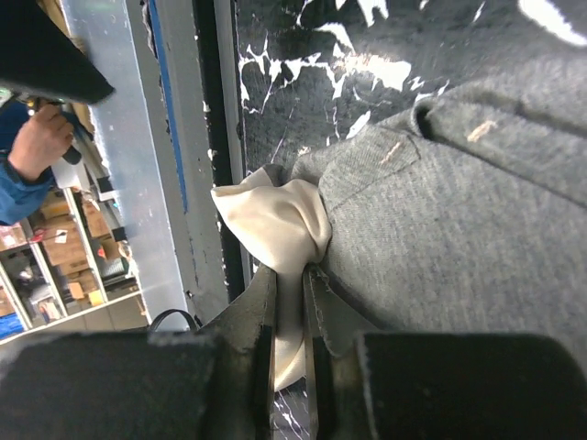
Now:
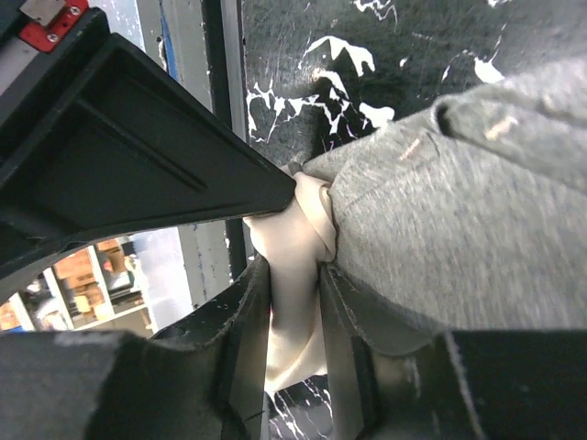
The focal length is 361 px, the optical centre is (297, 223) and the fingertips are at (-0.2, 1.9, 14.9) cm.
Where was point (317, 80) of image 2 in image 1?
[319, 35]
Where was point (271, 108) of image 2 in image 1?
[266, 73]
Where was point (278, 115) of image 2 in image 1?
[273, 81]
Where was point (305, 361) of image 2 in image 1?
[300, 363]
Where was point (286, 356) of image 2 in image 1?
[283, 356]
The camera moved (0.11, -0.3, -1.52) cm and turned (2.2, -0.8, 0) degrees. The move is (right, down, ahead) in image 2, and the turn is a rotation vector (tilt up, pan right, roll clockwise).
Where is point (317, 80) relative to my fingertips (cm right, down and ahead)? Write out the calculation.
In image 1: (319, 35)
Lens distortion: small
Corrected for the turn = (319, 35) rotated by (-2.2, 0.8, 0) degrees = (324, 52)
Shift in y = 52 - 80 = -28 px
Pixels from centre = 52 - 223 = -171 px
Depth = (focal length * move down - pixels from centre * move ahead) / shift = (361 * (-0.3) - (-171) * (-1.52)) / (-28) = (-108.3 - 259.92) / (-28) = -368.22 / (-28) = 13.2 cm
Right of the camera = (x - centre x) * depth / focal length = (317 - 297) * 13.2 / 361 = 0.7 cm
Down from the camera = (y - centre y) * depth / focal length = (80 - 223) * 13.2 / 361 = -5.2 cm
Offset = (right, down, depth) - fingertips = (0.7, -5.2, 13.2) - (-0.2, 1.9, 14.9) = (0.9, -7.1, -1.7) cm
Between the fingers? no
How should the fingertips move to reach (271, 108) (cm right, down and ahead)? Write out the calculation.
In image 1: (266, 73)
Lens distortion: small
Corrected for the turn = (266, 73) rotated by (-2.2, 0.8, 0) degrees = (271, 89)
Shift in y = 89 - 108 = -19 px
Pixels from centre = 89 - 223 = -134 px
Depth = (focal length * move down - pixels from centre * move ahead) / shift = (361 * (-0.3) - (-134) * (-1.52)) / (-19) = (-108.3 - 203.68) / (-19) = -311.98 / (-19) = 16.4 cm
Right of the camera = (x - centre x) * depth / focal length = (271 - 297) * 16.4 / 361 = -1.2 cm
Down from the camera = (y - centre y) * depth / focal length = (108 - 223) * 16.4 / 361 = -5.2 cm
Offset = (right, down, depth) - fingertips = (-1.2, -5.2, 16.4) - (-0.2, 1.9, 14.9) = (-1.0, -7.1, 1.5) cm
Between the fingers? no
